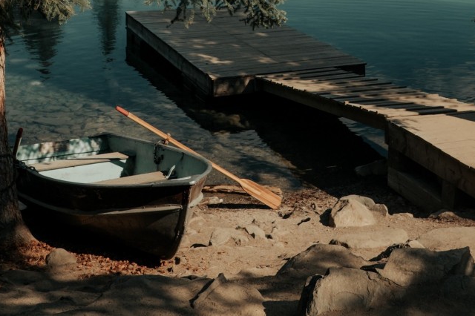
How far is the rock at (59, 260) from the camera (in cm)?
946.1
